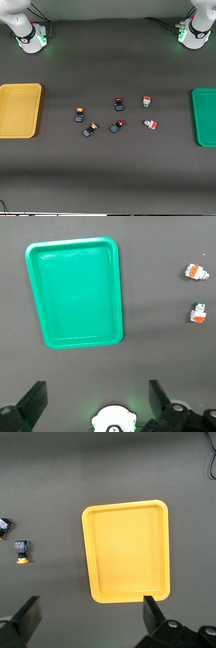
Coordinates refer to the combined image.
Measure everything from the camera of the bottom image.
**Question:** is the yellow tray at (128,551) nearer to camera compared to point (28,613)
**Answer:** No

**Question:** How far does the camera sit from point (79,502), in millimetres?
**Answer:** The depth is 571 millimetres.

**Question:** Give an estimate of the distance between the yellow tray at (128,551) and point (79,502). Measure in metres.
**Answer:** Somewhere around 0.230 metres.

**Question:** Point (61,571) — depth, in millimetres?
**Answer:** I'd say 625 millimetres.

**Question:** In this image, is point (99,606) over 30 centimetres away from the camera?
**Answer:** Yes

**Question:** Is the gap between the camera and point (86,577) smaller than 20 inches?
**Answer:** No

